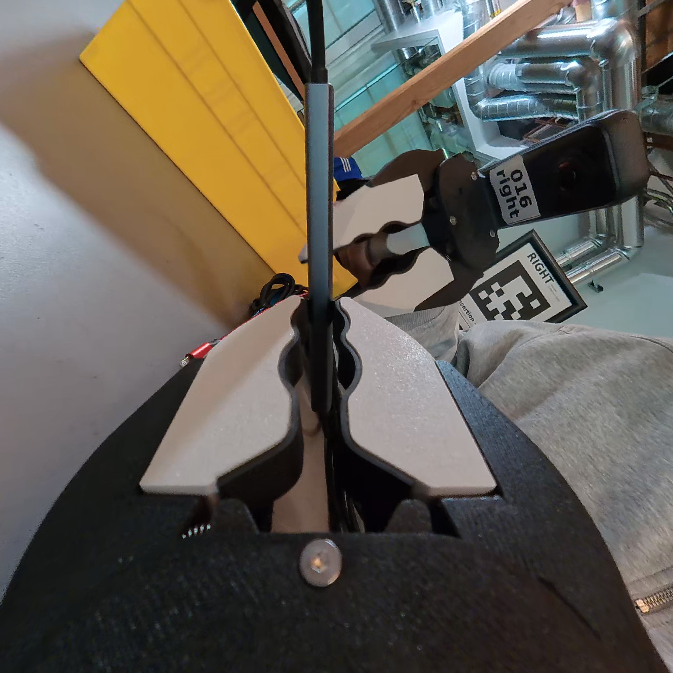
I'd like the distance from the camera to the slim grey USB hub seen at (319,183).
Around 11.4 cm.
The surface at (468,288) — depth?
Around 23.1 cm.
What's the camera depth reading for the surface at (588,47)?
Around 202.9 cm.
